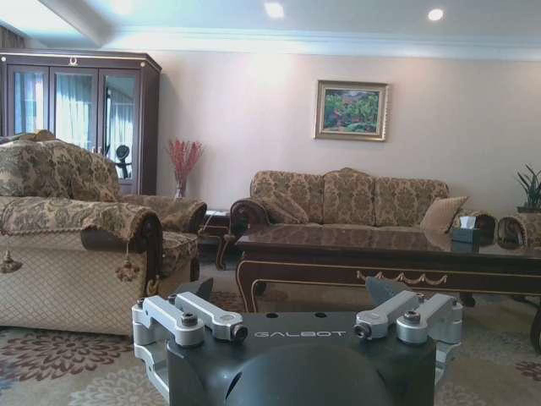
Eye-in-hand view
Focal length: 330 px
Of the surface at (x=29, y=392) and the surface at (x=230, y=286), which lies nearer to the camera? The surface at (x=29, y=392).
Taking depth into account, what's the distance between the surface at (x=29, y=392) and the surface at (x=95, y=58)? 3.14 metres.
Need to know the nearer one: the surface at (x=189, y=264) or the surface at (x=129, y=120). The surface at (x=189, y=264).
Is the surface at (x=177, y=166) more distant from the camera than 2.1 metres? Yes.
